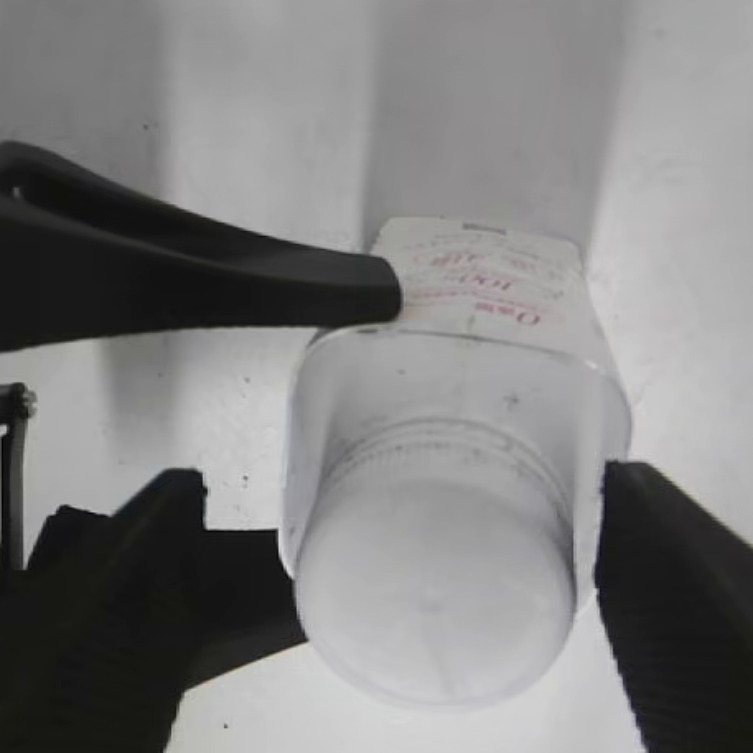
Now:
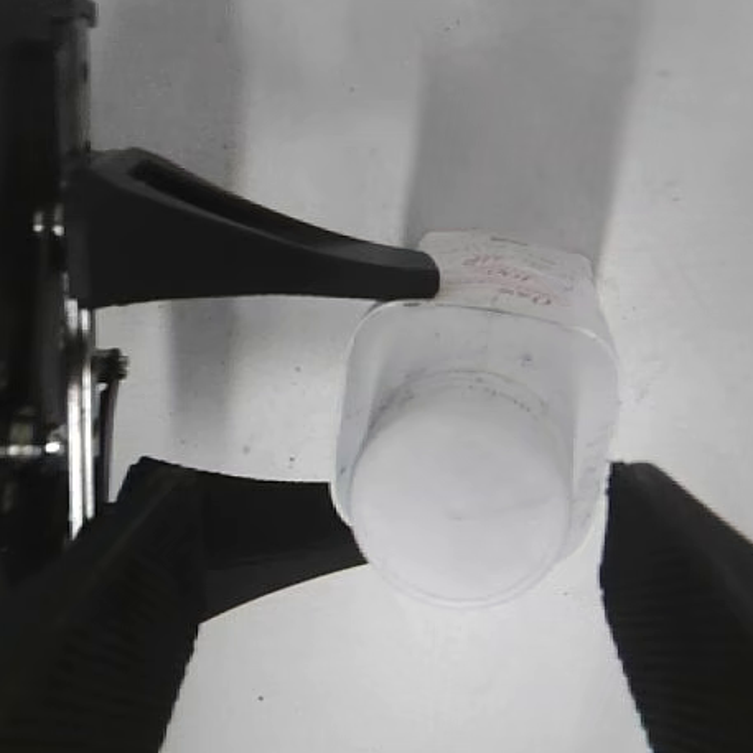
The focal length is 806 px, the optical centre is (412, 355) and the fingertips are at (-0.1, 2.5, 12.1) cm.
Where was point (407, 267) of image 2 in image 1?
[359, 284]
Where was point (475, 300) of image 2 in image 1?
[447, 323]
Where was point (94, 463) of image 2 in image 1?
out of view
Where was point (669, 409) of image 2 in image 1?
[664, 415]
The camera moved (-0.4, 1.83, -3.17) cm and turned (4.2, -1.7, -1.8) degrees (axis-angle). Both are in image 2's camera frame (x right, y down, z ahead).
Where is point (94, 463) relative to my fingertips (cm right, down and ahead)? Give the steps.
Match in image 1: out of view, so can't triangulate
Estimated depth ≈ 17.7 cm
Right of the camera = (x − centre x) × depth / focal length = (94 − 412) × 17.7 / 806 = -7.0 cm
Down from the camera = (y − centre y) × depth / focal length = (463 − 355) × 17.7 / 806 = 2.4 cm
From the fingertips = (right, down, depth) − fingertips = (-7.0, 2.4, 17.7) − (-0.1, 2.5, 12.1) = (-6.9, -0.1, 5.6) cm
Between the fingers? no
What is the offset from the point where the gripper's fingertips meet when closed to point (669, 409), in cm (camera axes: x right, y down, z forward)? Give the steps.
Match in image 1: (664, 415)
Lens distortion: small
Without the rotation = (664, 415) rotated by (-4.2, 1.7, 1.8) degrees = (690, 484)
Shift in y = 484 − 409 = 75 px
Pixels from centre = 484 − 355 = 129 px
Depth = (focal length × move down − pixels from centre × move ahead) / shift = (806 × 1.83 − 129 × (-3.17)) / 75 = (1474.98 − (-408.93)) / 75 = 1883.91 / 75 = 25.1 cm
Right of the camera = (x − centre x) × depth / focal length = (669 − 412) × 25.1 / 806 = 8.0 cm
Down from the camera = (y − centre y) × depth / focal length = (409 − 355) × 25.1 / 806 = 1.7 cm
From the fingertips = (right, down, depth) − fingertips = (8.0, 1.7, 25.1) − (-0.1, 2.5, 12.1) = (8.1, -0.8, 13.0) cm
Between the fingers? no
